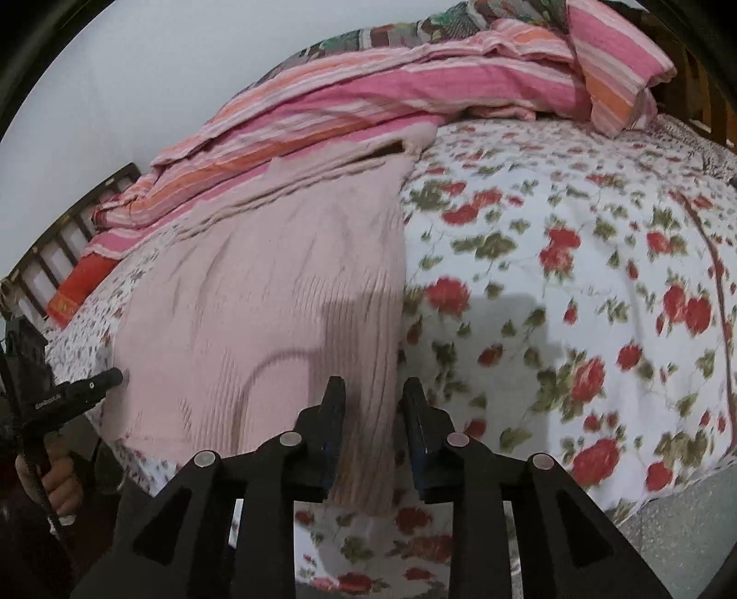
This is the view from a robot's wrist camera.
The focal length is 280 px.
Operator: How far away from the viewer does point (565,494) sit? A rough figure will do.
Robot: 5 cm
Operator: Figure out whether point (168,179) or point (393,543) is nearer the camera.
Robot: point (393,543)
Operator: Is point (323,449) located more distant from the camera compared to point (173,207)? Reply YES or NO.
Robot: NO
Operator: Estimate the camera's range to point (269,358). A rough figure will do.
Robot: 14 cm
